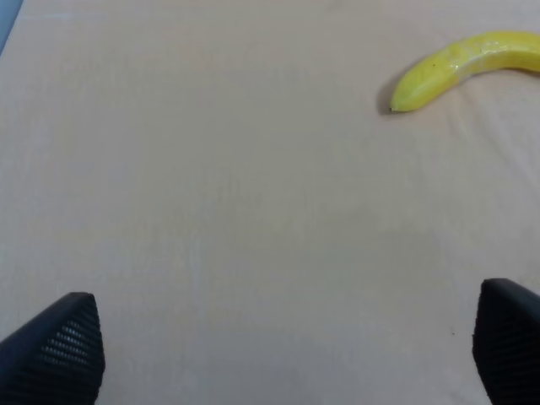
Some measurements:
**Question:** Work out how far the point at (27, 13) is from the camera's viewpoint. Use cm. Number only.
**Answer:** 55.6

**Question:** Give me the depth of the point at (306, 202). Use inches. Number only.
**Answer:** 16.8

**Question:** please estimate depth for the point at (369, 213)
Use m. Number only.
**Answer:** 0.421

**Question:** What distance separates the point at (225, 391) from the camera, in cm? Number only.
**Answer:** 34.4

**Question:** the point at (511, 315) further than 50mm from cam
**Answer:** yes

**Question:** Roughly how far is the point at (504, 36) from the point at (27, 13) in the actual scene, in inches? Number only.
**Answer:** 19.3

